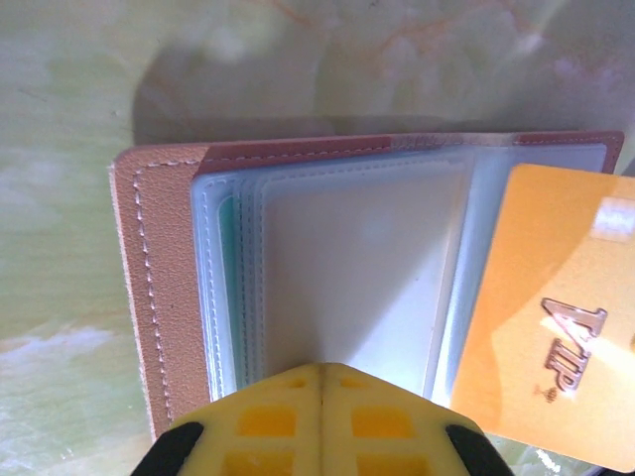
Depth of the point at (467,196) from the viewer? roughly 4.0 inches
Compare the depth of the point at (591,335) and the point at (28,189). Which is farther? the point at (591,335)
Tell me the distance between the camera and the point at (237,426). roughly 2.6 inches
From this vantage point, how far off is the point at (78,224)? roughly 2.6 inches
Depth estimate for the point at (411,434), please. roughly 2.4 inches
what depth is the point at (210,284) at roughly 3.0 inches
how far is the point at (591,335) from the point at (467,196) in real life roughly 2.0 inches
